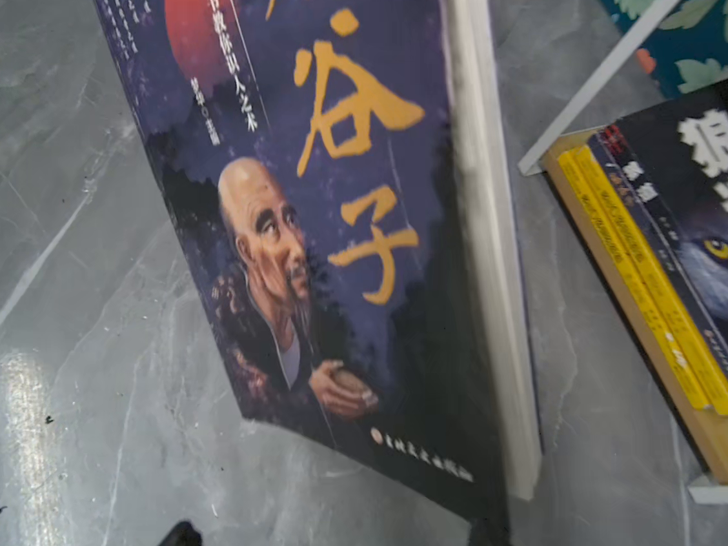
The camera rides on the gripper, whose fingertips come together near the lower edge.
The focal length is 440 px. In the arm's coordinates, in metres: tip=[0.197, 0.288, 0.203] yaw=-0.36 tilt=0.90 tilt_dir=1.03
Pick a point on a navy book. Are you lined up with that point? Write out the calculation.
Navy book: pixel (286, 78)
Where the gripper would land if lowered vertically: (256, 510)
Offset right in the image: about -0.013 m (measured in the arm's xy plane; from this camera angle, the point appears right of the landing spot)
Offset up in the image: about 0.118 m
Image right, in the arm's axes = (cos(yaw), sin(yaw)) = (cos(-0.36), sin(-0.36)) = (0.936, -0.352)
Image up, in the arm's axes = (-sin(yaw), cos(yaw)) = (0.352, 0.936)
Move = offset right * image right + offset up * image up = -0.013 * (0.936, -0.352) + 0.118 * (0.352, 0.936) = (0.029, 0.115) m
Target = tip + move = (0.197, 0.288) + (0.029, 0.115) = (0.226, 0.403) m
Length of the move = sqrt(0.029^2 + 0.115^2) = 0.119 m
Lined up (within 0.02 m)? 0.119 >= 0.02, so no
